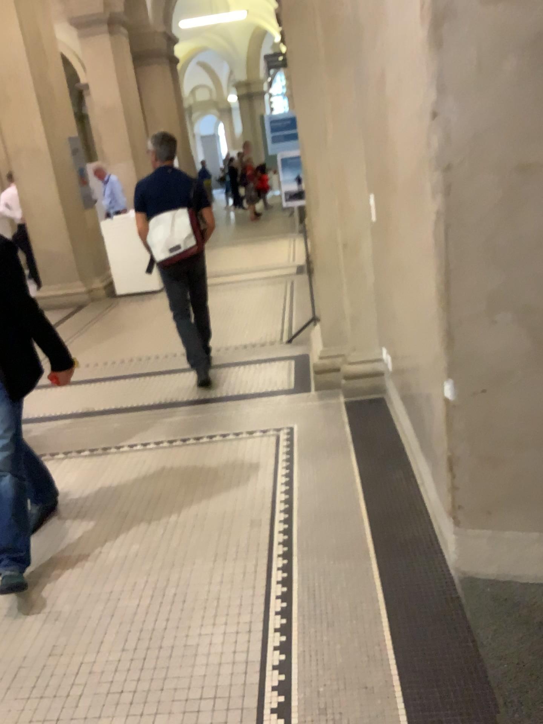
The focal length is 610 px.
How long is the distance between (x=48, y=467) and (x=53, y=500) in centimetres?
83

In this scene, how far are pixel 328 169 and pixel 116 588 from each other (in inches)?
101

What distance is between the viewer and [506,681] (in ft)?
5.68

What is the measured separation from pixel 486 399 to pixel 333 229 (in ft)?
6.79

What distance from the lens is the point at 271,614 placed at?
2133 millimetres

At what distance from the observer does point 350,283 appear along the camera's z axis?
382 cm

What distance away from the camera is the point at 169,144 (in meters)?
4.25

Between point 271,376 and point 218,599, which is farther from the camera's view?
point 271,376

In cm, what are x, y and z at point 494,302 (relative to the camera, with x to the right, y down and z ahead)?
(67, -17, 184)

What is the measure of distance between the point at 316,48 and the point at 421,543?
2650 mm

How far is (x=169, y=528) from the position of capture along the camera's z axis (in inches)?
107

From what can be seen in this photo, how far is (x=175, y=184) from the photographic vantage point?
4.17 metres

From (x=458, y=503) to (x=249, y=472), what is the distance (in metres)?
1.26

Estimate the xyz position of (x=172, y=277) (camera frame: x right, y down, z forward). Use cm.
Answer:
(-72, -59, 435)

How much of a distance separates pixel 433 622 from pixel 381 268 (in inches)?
75.1

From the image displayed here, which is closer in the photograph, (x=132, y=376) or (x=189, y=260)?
(x=189, y=260)

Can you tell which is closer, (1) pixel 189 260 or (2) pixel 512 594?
(2) pixel 512 594

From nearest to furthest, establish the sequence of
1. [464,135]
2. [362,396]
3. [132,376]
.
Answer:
1. [464,135]
2. [362,396]
3. [132,376]

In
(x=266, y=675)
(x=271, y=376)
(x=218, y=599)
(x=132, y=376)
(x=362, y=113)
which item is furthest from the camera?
(x=132, y=376)

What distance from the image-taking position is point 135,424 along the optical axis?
153 inches

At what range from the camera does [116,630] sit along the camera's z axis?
2.15 meters

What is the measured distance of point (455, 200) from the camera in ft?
5.80

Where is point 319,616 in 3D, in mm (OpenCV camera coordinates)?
(161, 880, 2080)
